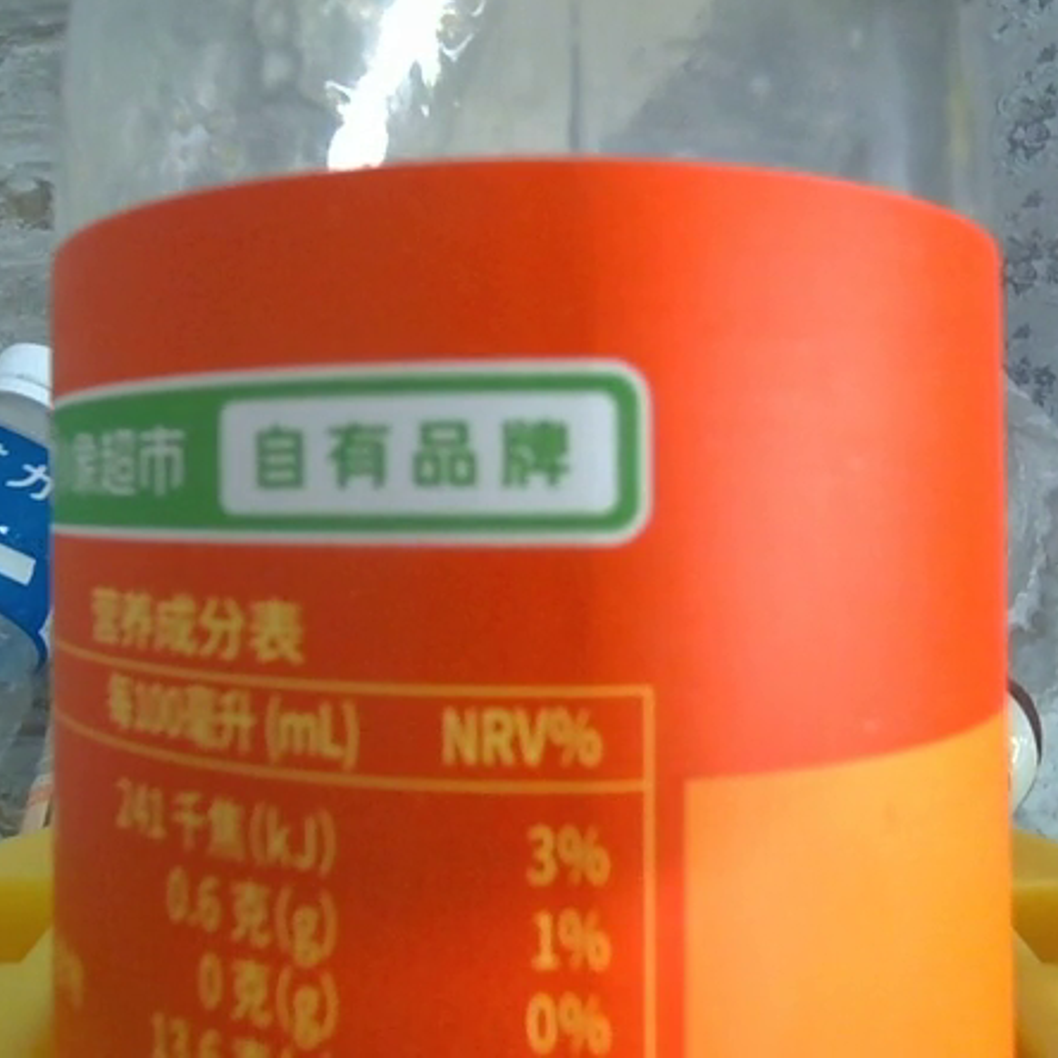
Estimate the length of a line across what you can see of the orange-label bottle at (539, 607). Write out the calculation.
Actual size ≈ 5.2 cm
Edge pixels: (56, 610), (1004, 606)
Apparent size = √((1004 − 56)² + (610 − 606)²) = 948 px
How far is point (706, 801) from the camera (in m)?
0.04
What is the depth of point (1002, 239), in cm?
61.3
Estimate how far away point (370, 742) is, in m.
0.04
